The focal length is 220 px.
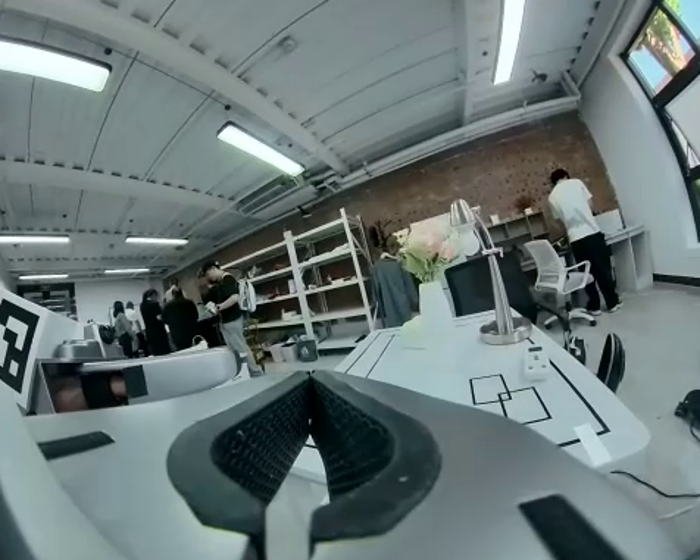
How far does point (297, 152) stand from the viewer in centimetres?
263.6

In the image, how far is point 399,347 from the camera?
737mm

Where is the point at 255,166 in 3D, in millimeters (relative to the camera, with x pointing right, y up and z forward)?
(-1274, 1568, 2640)

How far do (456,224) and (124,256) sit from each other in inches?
242.08

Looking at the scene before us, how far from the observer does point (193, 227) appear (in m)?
3.649

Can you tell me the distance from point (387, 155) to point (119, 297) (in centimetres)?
642.5

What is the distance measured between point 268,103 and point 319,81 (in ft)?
1.730

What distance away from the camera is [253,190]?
2.934 metres

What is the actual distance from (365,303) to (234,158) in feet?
8.212

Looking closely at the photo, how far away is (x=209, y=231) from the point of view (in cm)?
406.8

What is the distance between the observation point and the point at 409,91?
1.997 m

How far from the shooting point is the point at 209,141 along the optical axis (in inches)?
73.15

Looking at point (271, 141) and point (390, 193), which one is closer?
point (271, 141)

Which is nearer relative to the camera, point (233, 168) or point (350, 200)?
point (233, 168)

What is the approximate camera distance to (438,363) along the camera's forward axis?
54.5 cm

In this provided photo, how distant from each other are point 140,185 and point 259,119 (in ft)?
5.924

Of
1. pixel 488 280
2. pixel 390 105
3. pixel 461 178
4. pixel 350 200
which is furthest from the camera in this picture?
pixel 350 200

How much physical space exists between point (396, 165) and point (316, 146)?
3.828ft

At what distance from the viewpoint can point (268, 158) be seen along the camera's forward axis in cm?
199.4

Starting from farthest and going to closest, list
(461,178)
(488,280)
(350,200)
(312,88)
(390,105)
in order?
(350,200) → (461,178) → (390,105) → (312,88) → (488,280)

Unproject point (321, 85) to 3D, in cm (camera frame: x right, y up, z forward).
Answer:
(-20.4, 182.0, 164.3)

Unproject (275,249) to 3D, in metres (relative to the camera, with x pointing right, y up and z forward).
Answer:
(-1.203, 0.501, 3.447)

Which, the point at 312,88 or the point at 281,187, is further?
the point at 281,187
